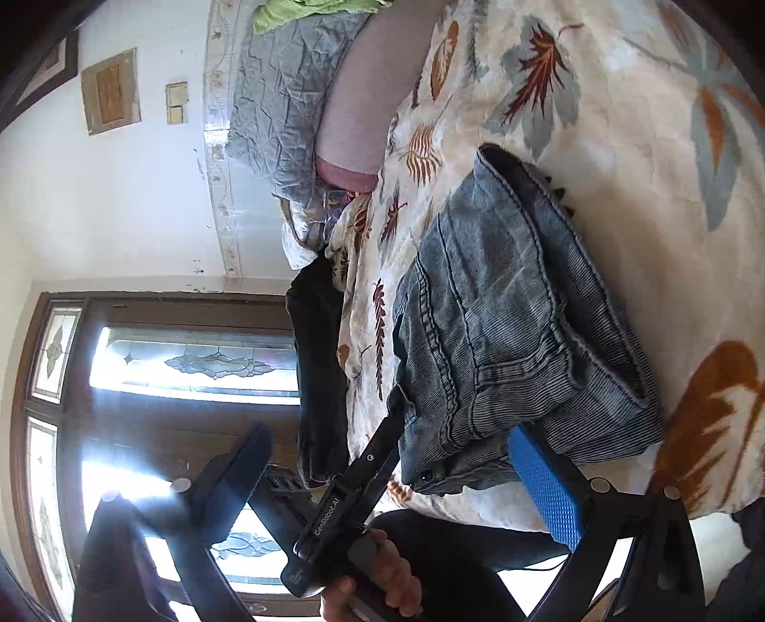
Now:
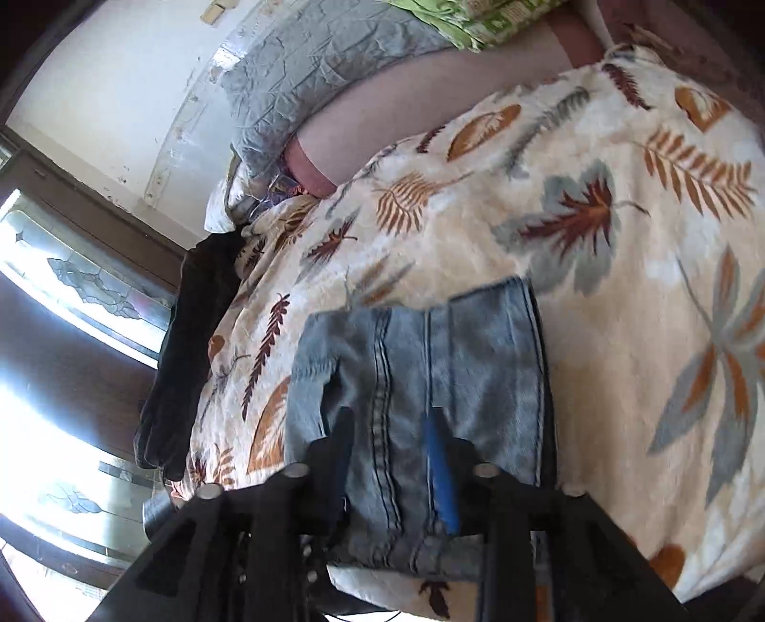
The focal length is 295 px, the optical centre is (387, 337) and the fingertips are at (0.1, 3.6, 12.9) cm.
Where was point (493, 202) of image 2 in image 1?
[475, 105]
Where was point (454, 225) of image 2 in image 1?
[455, 142]
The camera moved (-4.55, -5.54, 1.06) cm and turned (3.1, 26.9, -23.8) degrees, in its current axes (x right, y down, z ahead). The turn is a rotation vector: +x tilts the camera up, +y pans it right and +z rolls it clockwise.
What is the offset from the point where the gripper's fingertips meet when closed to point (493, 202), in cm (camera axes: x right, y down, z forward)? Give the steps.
Match in image 1: (475, 105)
Lens distortion: too large to triangulate
Estimated depth ≈ 26.3 cm
Right of the camera ≈ 10.7 cm
Down from the camera ≈ -13.8 cm
From the fingertips = (right, down, depth) − fingertips = (10.7, -13.8, 26.3) − (0.1, 3.6, 12.9) = (10.6, -17.4, 13.4) cm
Between the fingers? no
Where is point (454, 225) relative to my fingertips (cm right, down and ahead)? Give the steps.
Match in image 1: (455, 142)
Lens distortion: too large to triangulate
Estimated depth ≈ 27.4 cm
Right of the camera ≈ 6.6 cm
Down from the camera ≈ -11.3 cm
From the fingertips = (right, down, depth) − fingertips = (6.6, -11.3, 27.4) − (0.1, 3.6, 12.9) = (6.5, -14.9, 14.5) cm
Between the fingers? no
